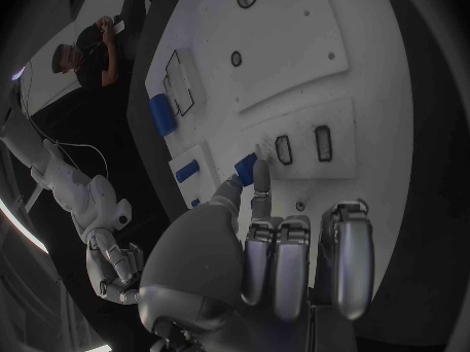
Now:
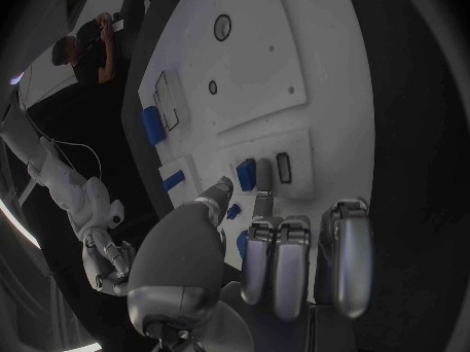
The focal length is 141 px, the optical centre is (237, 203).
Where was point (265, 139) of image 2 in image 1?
[302, 111]
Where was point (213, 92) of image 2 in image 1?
[236, 64]
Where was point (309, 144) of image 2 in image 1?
[352, 115]
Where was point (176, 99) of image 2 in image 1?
[190, 79]
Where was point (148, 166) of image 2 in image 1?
[155, 161]
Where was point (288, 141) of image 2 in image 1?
[329, 112]
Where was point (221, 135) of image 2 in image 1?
[245, 113]
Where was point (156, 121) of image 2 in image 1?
[166, 109]
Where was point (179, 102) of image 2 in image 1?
[194, 82]
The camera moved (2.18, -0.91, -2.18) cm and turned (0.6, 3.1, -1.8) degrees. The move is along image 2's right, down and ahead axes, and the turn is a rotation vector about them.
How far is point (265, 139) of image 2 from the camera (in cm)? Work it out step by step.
Same point in image 1: (302, 111)
Lens distortion: too large to triangulate
Depth by eye ≈ 11.9 cm
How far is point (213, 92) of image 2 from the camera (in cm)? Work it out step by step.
Same point in image 1: (236, 64)
Lens distortion: too large to triangulate
Depth by eye ≈ 12.9 cm
